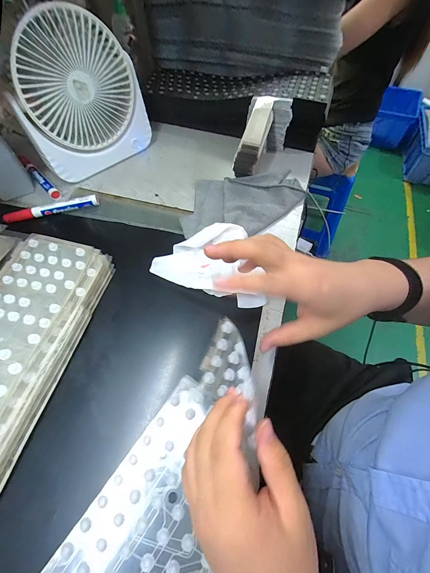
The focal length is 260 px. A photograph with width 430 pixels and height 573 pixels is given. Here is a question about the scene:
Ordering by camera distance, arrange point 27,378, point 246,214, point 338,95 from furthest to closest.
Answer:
1. point 338,95
2. point 246,214
3. point 27,378

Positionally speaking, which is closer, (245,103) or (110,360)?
(110,360)

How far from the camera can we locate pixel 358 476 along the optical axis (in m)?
0.292

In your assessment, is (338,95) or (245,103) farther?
(338,95)

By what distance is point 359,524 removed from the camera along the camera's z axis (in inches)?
10.98

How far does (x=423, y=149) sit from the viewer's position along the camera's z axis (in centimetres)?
194.1

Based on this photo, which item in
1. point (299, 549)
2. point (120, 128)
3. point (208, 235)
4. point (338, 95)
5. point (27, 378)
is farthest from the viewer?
point (338, 95)

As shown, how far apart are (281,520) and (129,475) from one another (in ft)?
0.473

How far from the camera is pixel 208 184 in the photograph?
1.465ft

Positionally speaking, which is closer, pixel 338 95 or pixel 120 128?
pixel 120 128

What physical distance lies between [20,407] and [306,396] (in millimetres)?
400

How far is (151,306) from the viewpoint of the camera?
0.323 metres

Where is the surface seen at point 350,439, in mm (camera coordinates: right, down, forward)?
(178, 202, 336)

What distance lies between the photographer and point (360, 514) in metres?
0.281

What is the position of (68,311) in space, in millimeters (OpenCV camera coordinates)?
(-170, 28, 295)

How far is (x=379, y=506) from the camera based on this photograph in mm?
236

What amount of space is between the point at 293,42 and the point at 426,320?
23.43 inches

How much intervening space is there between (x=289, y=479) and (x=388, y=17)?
1.210 meters

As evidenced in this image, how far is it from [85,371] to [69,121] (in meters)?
0.376

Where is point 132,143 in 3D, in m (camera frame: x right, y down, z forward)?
(-0.154, -0.268, 0.479)

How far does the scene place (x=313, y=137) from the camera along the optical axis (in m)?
0.470

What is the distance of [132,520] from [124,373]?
126mm

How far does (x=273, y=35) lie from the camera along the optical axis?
526 millimetres
